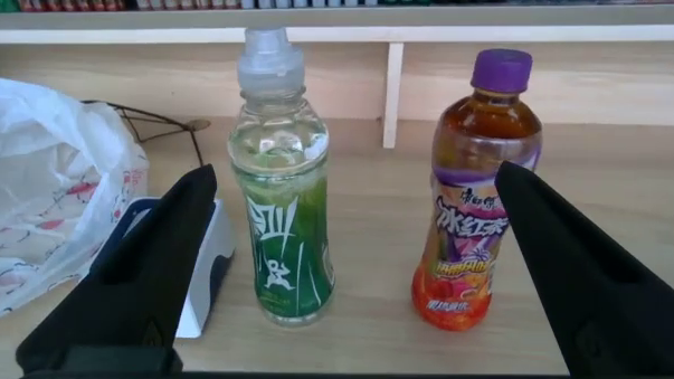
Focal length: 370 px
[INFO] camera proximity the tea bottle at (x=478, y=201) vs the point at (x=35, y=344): point at (x=35, y=344)
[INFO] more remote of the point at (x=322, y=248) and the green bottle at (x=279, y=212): point at (x=322, y=248)
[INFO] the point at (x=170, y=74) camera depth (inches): 25
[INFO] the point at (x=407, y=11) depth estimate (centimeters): 55
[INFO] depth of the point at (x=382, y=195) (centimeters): 47
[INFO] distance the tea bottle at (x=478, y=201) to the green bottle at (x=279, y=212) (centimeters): 12
